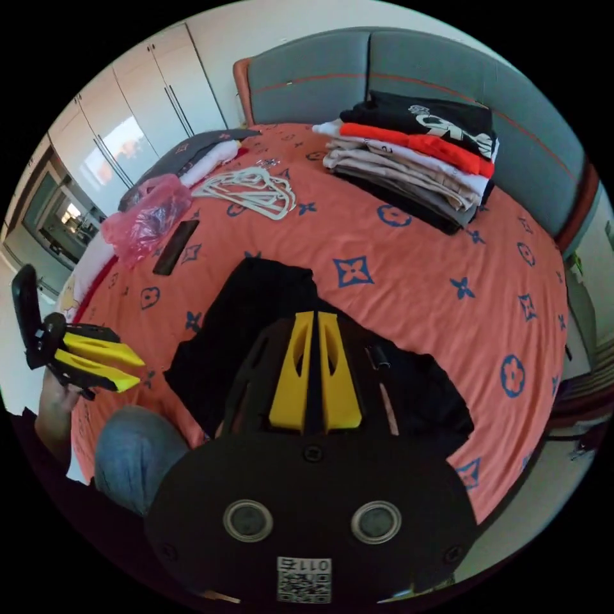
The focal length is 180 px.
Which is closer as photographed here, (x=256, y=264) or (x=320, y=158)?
(x=256, y=264)

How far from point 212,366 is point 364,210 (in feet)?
1.405

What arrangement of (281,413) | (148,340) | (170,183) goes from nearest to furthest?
1. (281,413)
2. (148,340)
3. (170,183)

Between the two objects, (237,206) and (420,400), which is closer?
(420,400)

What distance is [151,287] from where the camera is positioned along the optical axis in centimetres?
37.7

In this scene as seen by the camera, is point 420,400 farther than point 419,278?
No

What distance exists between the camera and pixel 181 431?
0.233 m

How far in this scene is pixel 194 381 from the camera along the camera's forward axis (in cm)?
24.4

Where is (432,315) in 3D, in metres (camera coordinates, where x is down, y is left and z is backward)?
(0.005, -0.199, -0.247)

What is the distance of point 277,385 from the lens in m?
0.071

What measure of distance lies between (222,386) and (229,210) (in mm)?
444

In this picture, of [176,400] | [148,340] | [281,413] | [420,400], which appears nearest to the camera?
[281,413]

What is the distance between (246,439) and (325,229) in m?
0.367

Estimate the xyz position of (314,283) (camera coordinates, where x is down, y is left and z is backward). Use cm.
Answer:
(-4.7, -1.0, -28.7)

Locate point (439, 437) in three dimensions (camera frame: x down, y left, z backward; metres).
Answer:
(0.169, -0.176, -0.167)

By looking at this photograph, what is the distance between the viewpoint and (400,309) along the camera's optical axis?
261 mm

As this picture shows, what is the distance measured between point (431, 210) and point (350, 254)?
0.753 ft

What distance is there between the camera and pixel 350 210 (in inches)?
14.00

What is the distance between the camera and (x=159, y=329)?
318 mm

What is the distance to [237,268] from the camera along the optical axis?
314mm

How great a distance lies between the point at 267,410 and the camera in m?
0.061

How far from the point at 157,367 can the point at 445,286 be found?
576 millimetres

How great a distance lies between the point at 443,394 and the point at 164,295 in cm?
58.2
